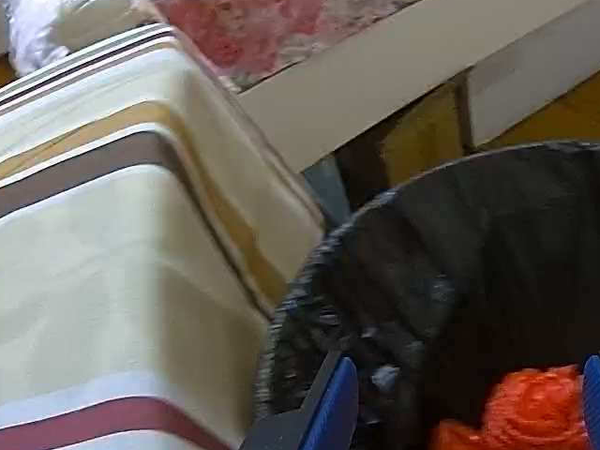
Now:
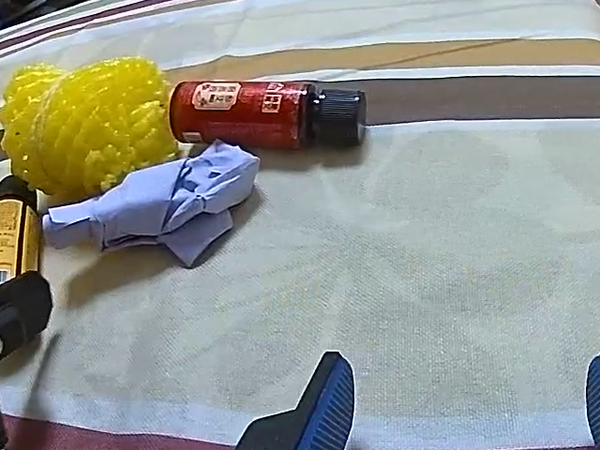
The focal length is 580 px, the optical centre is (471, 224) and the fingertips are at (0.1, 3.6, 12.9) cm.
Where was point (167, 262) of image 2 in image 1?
out of view
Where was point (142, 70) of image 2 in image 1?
out of view
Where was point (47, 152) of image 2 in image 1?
out of view
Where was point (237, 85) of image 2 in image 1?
out of view
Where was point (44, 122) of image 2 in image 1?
out of view
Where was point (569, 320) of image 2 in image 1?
[40, 336]
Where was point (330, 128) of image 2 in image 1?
out of view
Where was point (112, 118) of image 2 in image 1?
out of view
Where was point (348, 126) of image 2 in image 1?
out of view
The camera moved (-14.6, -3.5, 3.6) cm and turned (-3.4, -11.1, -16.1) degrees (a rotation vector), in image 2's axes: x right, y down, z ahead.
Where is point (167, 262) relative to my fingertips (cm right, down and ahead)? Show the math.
In image 1: out of view, so can't triangulate
Depth ≈ 16.3 cm
Right of the camera ≈ -9.5 cm
Down from the camera ≈ 1.2 cm
From the fingertips = (right, down, depth) - fingertips = (-9.5, 1.2, 16.3) - (0.1, 3.6, 12.9) = (-9.6, -2.4, 3.4) cm
If I closed now, would that point be between the fingertips? no
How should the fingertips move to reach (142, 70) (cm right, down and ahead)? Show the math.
In image 1: out of view, so can't triangulate
Depth ≈ 17.1 cm
Right of the camera ≈ -11.3 cm
Down from the camera ≈ -5.3 cm
From the fingertips = (right, down, depth) - fingertips = (-11.3, -5.3, 17.1) - (0.1, 3.6, 12.9) = (-11.4, -8.9, 4.2) cm
If I closed now, would that point be between the fingertips? no
